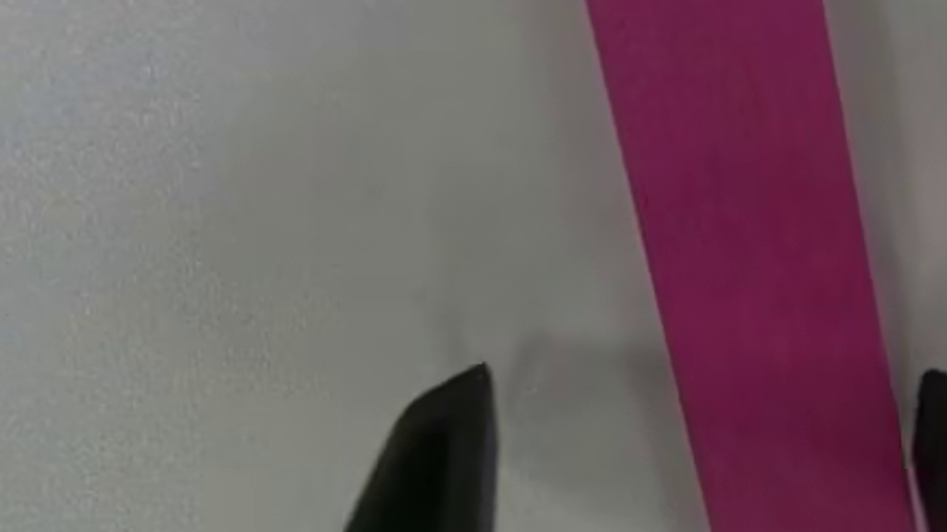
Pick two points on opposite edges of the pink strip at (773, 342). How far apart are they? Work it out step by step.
True size ≈ 1.7 cm
Edge pixels: (673, 365), (876, 320)
Apparent size = sqrt((876 - 673)^2 + (365 - 320)^2) = 208 px
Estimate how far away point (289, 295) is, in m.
0.12
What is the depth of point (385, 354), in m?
0.12
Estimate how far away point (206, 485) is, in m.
0.13
